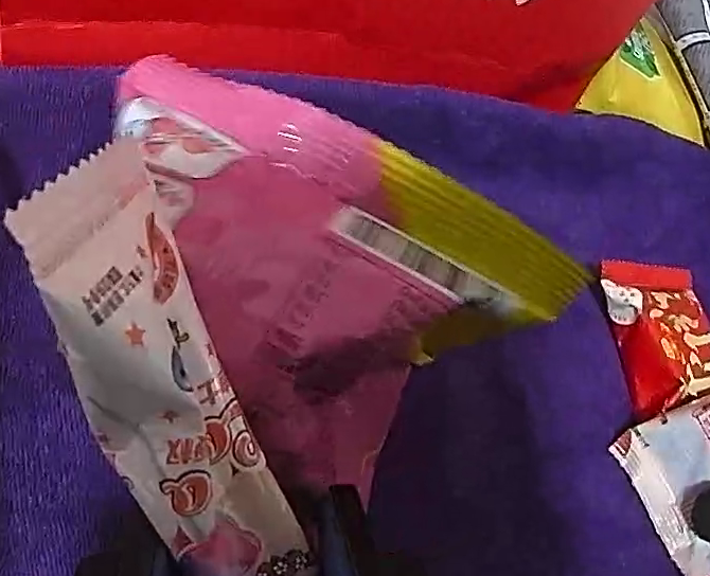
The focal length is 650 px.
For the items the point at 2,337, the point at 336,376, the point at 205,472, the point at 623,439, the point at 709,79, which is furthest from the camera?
the point at 709,79

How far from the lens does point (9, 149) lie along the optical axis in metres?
0.157

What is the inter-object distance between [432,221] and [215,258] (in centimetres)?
3.7

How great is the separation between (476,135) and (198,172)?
140 mm

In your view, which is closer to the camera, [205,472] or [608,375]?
[205,472]

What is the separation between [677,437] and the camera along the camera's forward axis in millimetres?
197

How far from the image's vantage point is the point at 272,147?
0.112 metres

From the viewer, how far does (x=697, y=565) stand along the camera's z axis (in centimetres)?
18.1

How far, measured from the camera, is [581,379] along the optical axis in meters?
0.214

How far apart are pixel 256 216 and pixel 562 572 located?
139 millimetres

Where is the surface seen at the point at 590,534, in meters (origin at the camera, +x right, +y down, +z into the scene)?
(0.075, 0.074, 0.183)

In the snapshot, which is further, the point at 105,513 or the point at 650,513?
the point at 650,513

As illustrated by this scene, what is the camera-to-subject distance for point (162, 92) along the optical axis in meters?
0.125

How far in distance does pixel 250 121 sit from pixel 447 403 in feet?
0.352

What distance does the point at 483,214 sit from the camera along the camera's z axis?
0.356 feet

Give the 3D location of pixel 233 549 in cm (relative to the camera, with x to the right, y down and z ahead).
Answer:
(-1.9, 4.2, 9.8)

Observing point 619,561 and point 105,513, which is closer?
point 105,513

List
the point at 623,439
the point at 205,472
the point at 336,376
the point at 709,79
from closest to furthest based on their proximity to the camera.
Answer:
the point at 205,472, the point at 336,376, the point at 623,439, the point at 709,79

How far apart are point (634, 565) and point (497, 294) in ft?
0.429

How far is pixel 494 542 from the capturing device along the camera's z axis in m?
0.170

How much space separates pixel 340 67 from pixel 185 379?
13.8 centimetres

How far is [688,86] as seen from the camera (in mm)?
286

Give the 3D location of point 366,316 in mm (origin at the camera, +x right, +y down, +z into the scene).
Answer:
(2, 5, 110)
